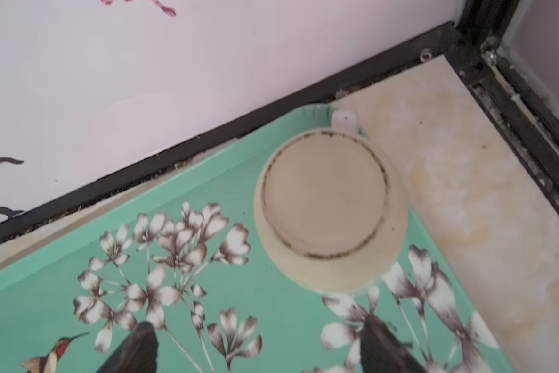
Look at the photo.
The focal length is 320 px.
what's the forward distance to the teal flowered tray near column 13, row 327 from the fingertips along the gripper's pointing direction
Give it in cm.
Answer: Approx. 14.6 cm.
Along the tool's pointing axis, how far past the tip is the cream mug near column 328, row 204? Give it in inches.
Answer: Approx. 2.9 in.
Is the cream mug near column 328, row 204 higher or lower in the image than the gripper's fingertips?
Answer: Higher.
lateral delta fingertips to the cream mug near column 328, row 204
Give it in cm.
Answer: Right: 3.9 cm.
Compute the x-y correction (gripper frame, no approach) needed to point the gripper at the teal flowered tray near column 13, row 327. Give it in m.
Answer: Left: 0.235 m; down: 0.193 m.
